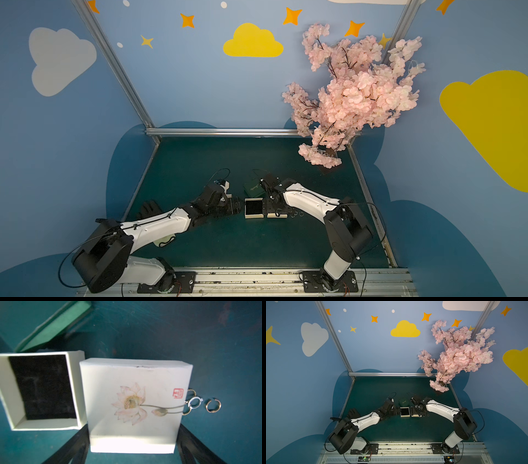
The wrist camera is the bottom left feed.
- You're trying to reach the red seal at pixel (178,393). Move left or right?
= right
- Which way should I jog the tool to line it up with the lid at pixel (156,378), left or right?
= right
